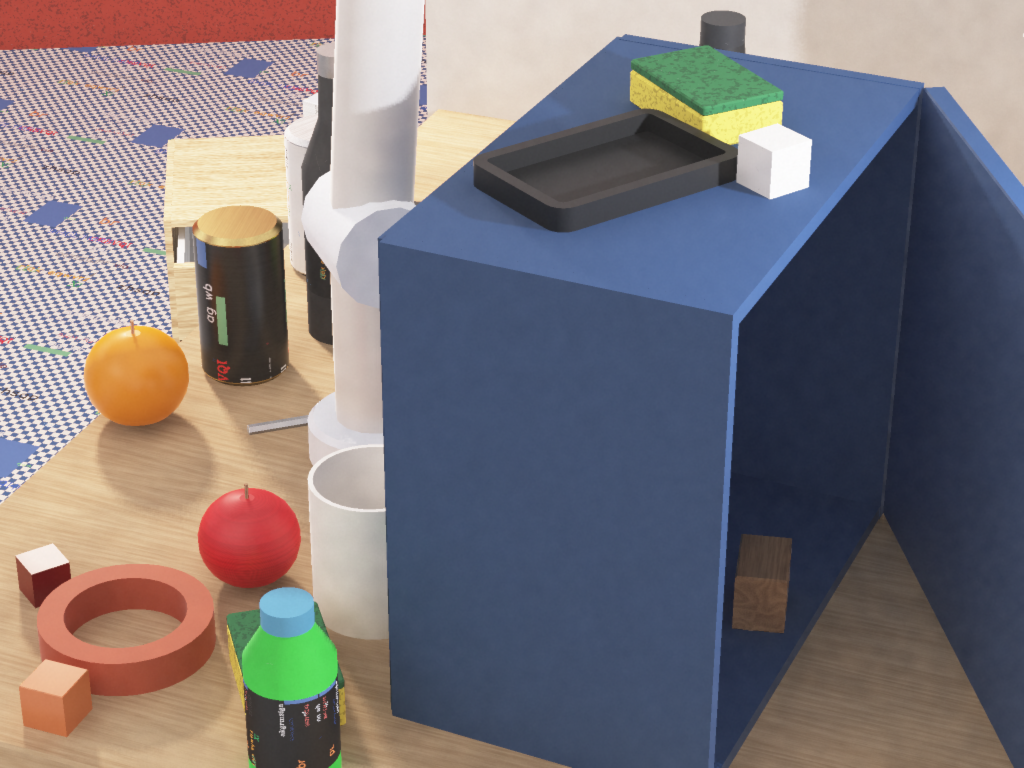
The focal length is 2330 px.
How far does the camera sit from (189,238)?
9.786 ft

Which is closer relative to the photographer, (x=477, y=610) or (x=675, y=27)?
(x=477, y=610)

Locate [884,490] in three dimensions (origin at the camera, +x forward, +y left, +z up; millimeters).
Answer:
(1581, -252, -72)

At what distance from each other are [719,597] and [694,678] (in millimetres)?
56

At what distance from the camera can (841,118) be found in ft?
4.57

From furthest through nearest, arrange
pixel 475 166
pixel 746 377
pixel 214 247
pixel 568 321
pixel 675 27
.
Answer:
pixel 675 27
pixel 214 247
pixel 746 377
pixel 475 166
pixel 568 321

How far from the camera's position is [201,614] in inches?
56.80

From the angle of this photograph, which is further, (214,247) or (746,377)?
(214,247)

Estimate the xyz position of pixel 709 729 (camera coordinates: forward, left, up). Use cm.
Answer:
(129.4, -11.0, -19.2)

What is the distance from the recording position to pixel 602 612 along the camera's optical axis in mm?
1289

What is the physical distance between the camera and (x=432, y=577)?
133.1 centimetres

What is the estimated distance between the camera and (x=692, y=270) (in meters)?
1.21

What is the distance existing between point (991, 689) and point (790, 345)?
28.8 centimetres

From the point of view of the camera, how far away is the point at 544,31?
7.018ft

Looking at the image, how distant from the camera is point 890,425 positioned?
1.56m

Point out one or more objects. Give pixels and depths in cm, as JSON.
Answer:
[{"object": "bottle", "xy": [291, 687], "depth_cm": 128.7}, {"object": "sponge", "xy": [706, 92], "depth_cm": 135.4}]

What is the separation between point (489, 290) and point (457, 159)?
90.4cm

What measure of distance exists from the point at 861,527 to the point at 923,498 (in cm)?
7.6
